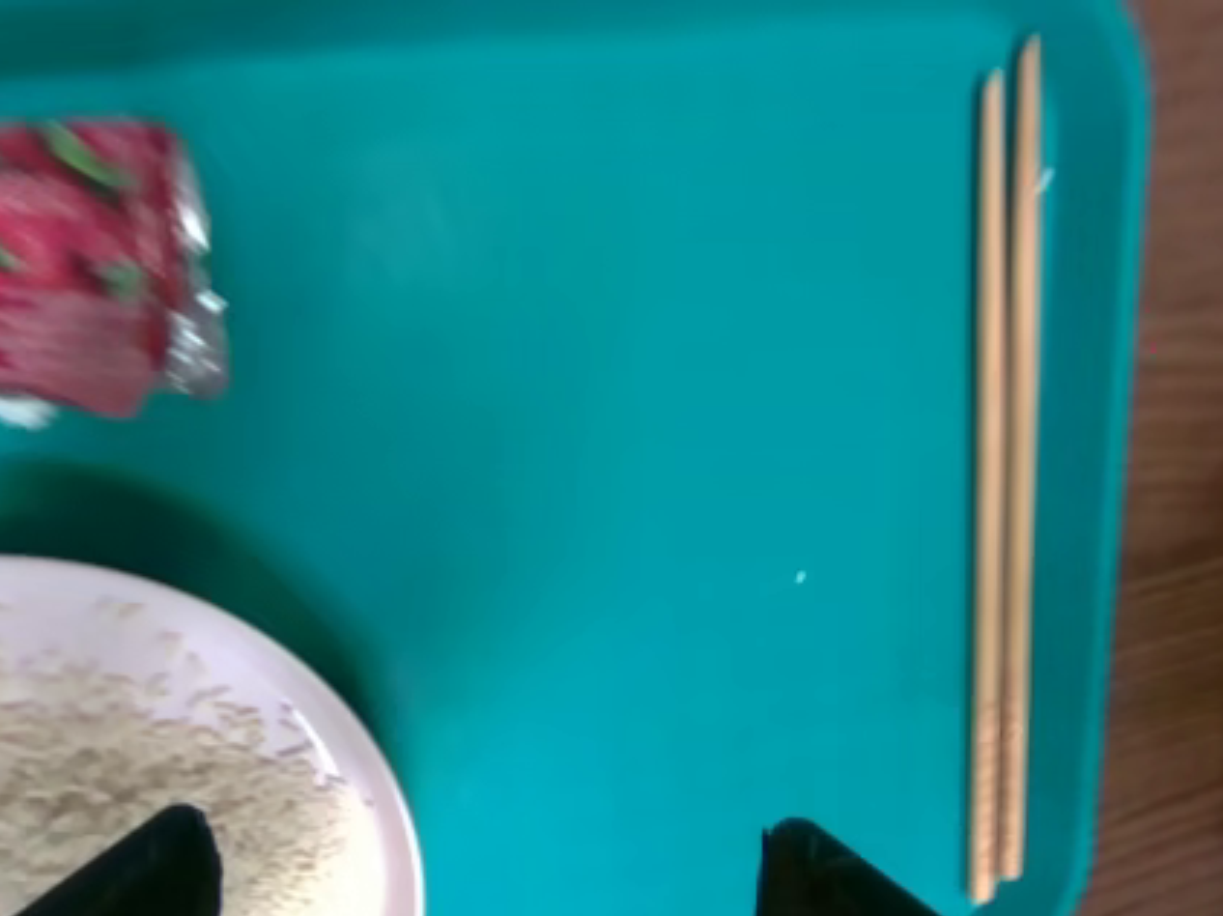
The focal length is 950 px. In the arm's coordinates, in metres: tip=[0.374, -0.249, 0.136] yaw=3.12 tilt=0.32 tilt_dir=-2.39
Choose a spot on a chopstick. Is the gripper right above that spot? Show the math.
Chopstick: pixel (1027, 178)
Going straight down, the gripper lands at: (353, 532)
Error right in the image ≈ 0.170 m
Error up in the image ≈ 0.087 m
Image right, in the arm's axes = (cos(yaw), sin(yaw)) = (cos(3.12), sin(3.12)) = (-1.000, 0.022)
Image up, in the arm's axes = (-sin(yaw), cos(yaw)) = (-0.022, -1.000)
Move = error right × image right + error up × image up = 0.170 × (-1.000, 0.022) + 0.087 × (-0.022, -1.000) = (-0.172, -0.083) m
Goal = tip + move = (0.374, -0.249) + (-0.172, -0.083) = (0.202, -0.332) m
Distance to move = √((-0.172)² + (-0.083)²) = 0.191 m
Lined up (within 0.02 m)? 0.191 ≥ 0.02, so no
